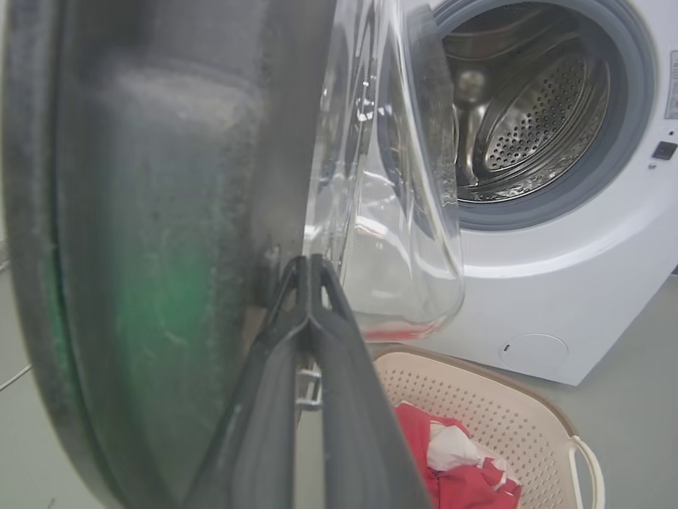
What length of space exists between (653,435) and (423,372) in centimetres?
48.9

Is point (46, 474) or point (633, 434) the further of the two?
point (633, 434)

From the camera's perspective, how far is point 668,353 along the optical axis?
0.84 metres

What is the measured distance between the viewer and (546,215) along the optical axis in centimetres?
53.5

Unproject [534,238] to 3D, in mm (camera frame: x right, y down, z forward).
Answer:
(308, -25, 558)

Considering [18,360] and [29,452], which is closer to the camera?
[29,452]

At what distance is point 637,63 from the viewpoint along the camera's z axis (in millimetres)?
408

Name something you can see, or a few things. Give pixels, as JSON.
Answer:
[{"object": "small metal latch", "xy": [313, 385]}, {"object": "clear glass bowl", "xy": [390, 213]}, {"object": "washing machine door", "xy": [150, 247]}]

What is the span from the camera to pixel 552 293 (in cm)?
58.5

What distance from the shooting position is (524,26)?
2.303 ft

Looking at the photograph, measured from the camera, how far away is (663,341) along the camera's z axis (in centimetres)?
86.9

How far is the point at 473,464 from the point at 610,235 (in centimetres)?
38.6

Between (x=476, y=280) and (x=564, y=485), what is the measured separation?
0.981 feet

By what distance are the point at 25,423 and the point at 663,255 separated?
1.03 m

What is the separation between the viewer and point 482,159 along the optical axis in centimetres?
88.4

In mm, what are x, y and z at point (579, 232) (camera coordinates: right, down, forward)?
(366, -33, 537)

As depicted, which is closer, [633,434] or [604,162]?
[604,162]

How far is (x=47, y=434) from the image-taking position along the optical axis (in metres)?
0.52
